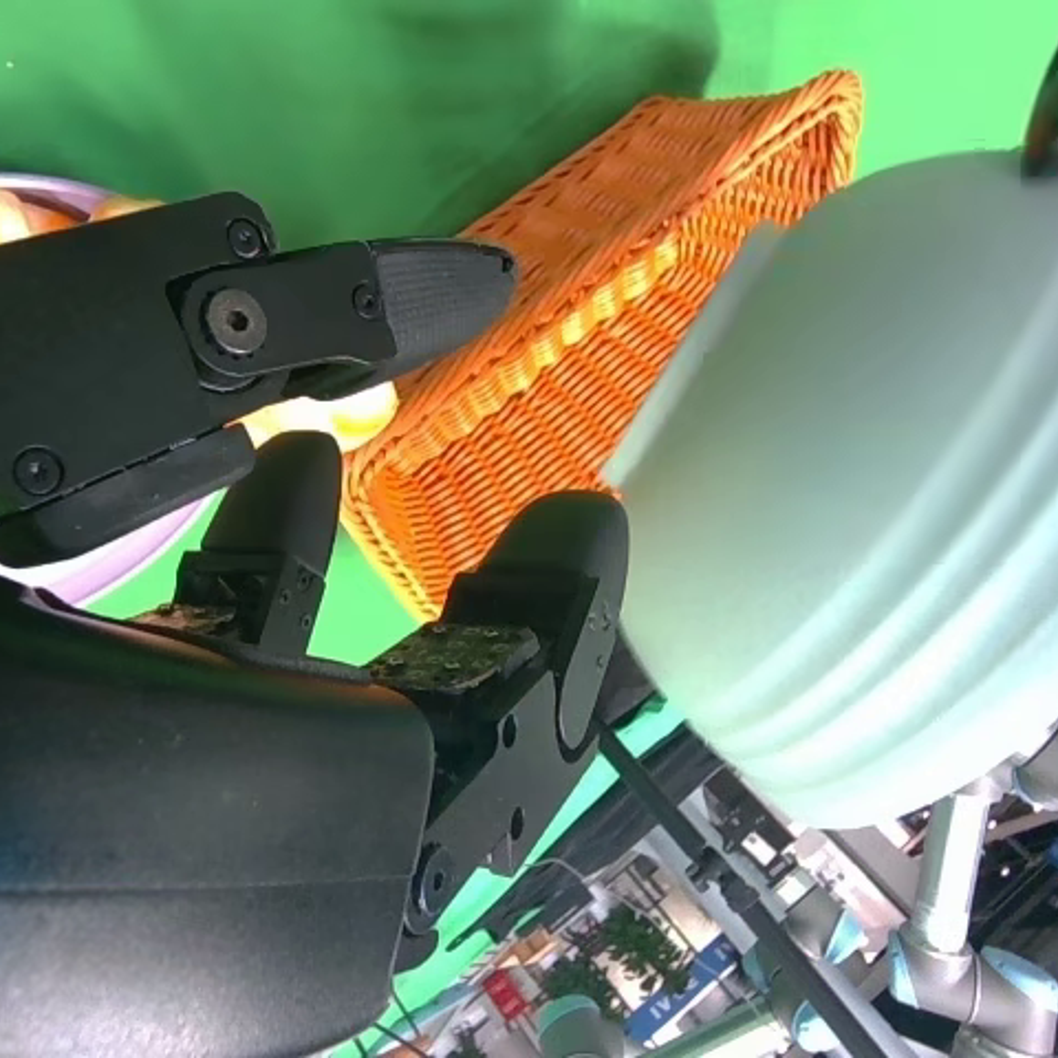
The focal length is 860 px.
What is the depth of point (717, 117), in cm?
36.3
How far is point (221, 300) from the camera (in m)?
0.08
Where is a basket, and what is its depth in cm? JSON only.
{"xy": [596, 331], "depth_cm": 49.3}
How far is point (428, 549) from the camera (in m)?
0.47
